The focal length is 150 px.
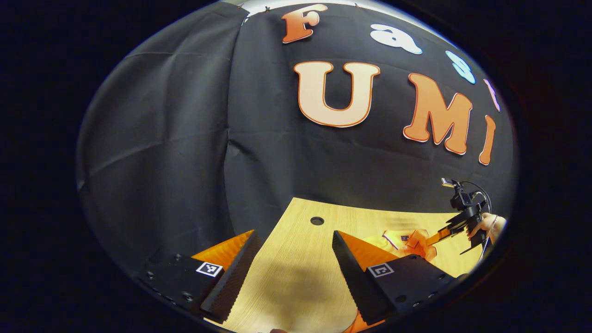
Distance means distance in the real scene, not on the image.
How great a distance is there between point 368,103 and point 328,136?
0.171m

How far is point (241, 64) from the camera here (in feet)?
1.341

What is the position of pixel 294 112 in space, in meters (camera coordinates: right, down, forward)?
(-0.007, -0.209, 0.440)

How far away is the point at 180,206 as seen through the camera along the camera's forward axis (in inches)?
16.41

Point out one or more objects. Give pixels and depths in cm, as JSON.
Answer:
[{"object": "black cloth wall", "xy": [175, 138], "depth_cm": 37.2}]

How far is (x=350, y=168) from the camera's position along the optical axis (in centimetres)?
44.9

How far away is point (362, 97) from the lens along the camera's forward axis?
13.21 inches

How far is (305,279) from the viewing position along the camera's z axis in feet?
0.601

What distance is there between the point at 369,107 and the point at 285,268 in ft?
1.551

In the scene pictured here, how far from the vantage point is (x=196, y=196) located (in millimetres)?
471

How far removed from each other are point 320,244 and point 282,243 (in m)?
0.077

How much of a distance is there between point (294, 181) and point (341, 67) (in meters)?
0.464

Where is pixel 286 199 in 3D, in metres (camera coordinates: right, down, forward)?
(-0.038, 0.131, 0.576)

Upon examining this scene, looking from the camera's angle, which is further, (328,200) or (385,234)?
(328,200)

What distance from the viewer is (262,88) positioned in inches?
17.57

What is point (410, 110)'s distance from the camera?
299mm

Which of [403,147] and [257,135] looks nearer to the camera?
[403,147]
